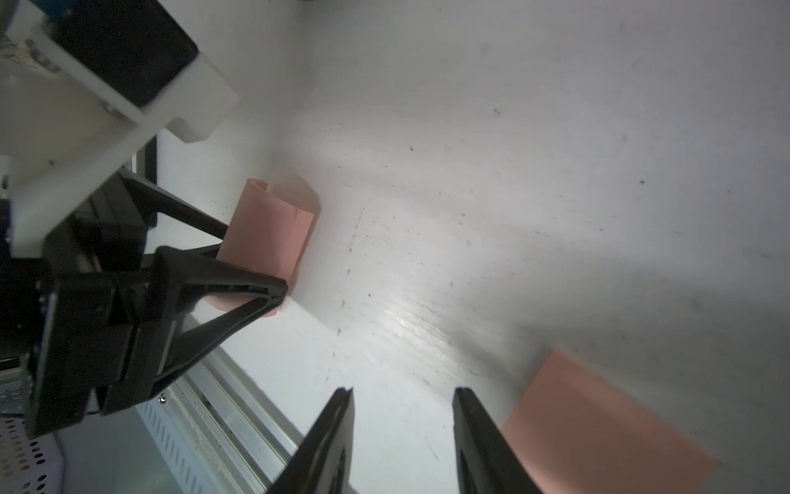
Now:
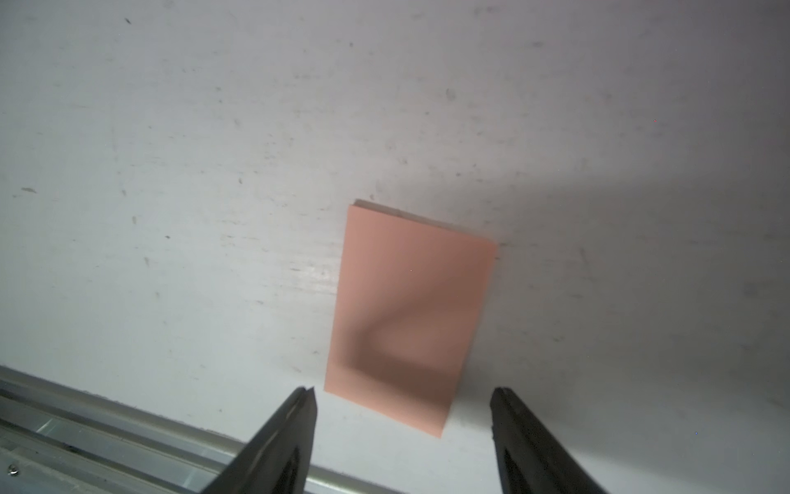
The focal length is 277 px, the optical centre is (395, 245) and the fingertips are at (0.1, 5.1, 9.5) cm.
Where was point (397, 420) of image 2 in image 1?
out of view
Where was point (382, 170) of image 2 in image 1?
[596, 335]
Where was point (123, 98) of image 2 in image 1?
[383, 192]
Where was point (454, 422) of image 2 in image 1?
out of view
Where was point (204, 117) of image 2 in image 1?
[442, 228]
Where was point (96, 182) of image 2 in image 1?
[333, 235]
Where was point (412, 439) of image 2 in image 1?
out of view
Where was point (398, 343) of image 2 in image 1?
out of view
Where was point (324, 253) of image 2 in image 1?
[506, 372]
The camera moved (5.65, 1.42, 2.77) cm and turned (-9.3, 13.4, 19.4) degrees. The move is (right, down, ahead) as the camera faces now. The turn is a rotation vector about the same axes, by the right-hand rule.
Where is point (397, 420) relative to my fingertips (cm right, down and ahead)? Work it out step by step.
Same point in image 1: out of view, so can't triangulate
Depth ≈ 11.7 cm
Right of the camera ≈ 0.1 cm
Down from the camera ≈ 6.9 cm
From the fingertips = (right, down, depth) − fingertips = (0.1, 6.9, 11.7) − (0.1, 5.1, 9.5) = (0.0, 1.8, 2.2) cm
If I closed now, would that point be between the fingertips? no
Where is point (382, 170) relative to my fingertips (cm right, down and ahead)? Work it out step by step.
Same point in image 1: (596, 335)
Lens distortion: small
Without the rotation = (596, 335) rotated by (9.3, -13.4, -19.4) degrees = (516, 229)
Parallax in x = 516 − 382 = 134 px
Pixels from centre = 516 − 395 = 121 px
Depth = (focal length × move right − pixels from centre × move ahead) / parallax = (277 × 5.65 − 121 × 2.77) / 134 = (1565.05 − 335.17) / 134 = 1229.88 / 134 = 9.2 cm
Right of the camera ≈ -0.4 cm
Down from the camera ≈ -2.3 cm
From the fingertips = (right, down, depth) − fingertips = (-0.4, -2.3, 9.2) − (0.1, 5.1, 9.5) = (-0.5, -7.4, -0.3) cm
If I closed now, would that point be between the fingertips? no
